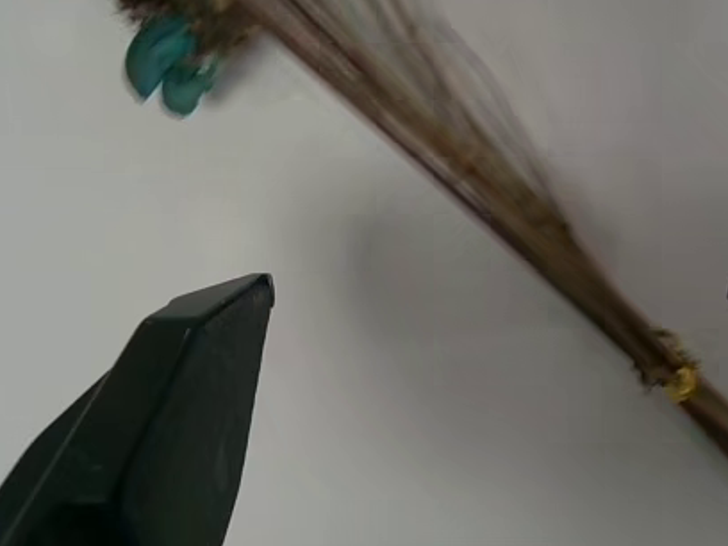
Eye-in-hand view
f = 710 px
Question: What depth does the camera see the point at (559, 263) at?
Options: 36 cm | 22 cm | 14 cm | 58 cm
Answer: 14 cm

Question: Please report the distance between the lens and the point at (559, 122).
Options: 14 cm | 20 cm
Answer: 14 cm

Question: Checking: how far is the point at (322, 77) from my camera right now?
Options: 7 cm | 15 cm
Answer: 15 cm

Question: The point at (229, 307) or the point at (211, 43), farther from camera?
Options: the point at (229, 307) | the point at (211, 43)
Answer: the point at (211, 43)

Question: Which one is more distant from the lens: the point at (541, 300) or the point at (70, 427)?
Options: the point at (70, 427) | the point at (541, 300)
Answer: the point at (541, 300)

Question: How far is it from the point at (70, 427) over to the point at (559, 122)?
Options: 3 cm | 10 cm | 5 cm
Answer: 10 cm

